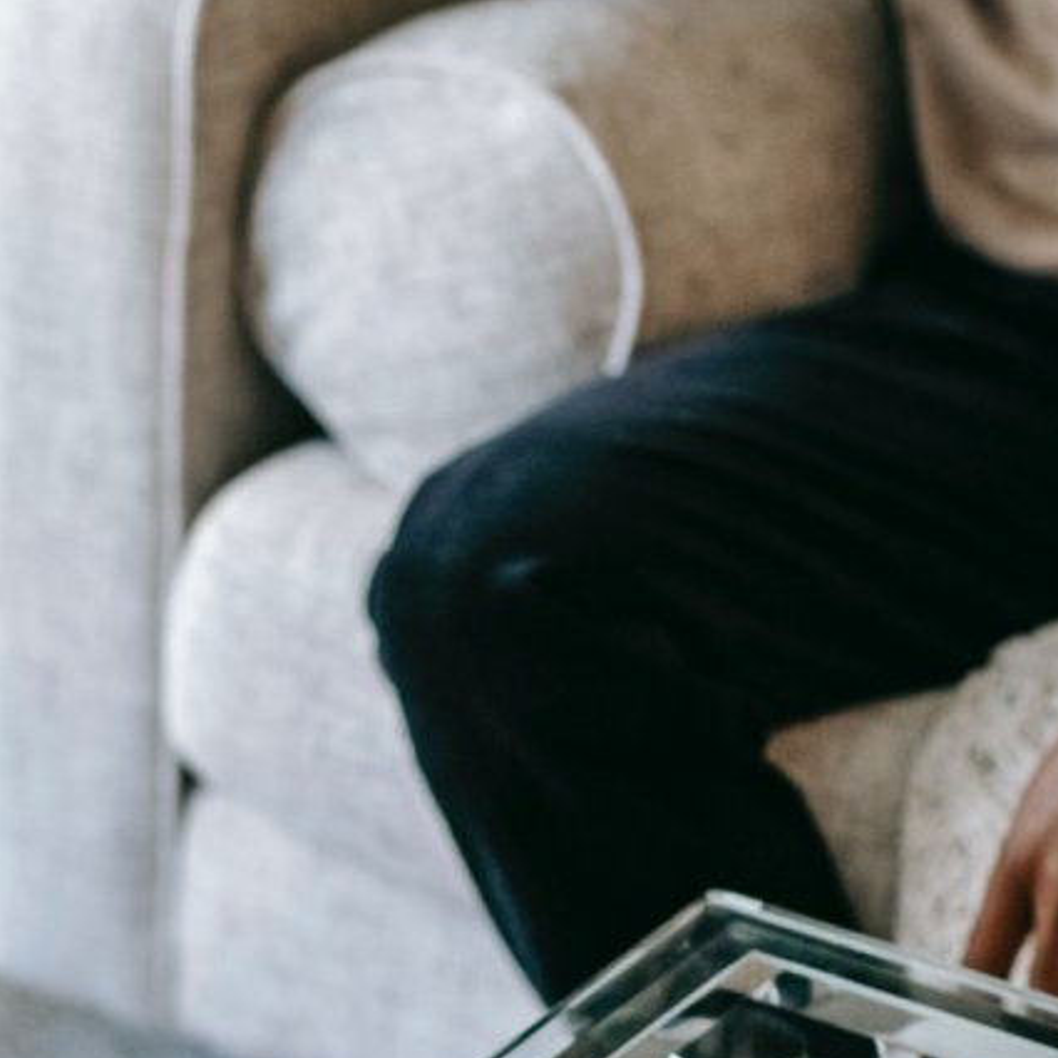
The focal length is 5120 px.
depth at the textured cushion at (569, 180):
228 centimetres
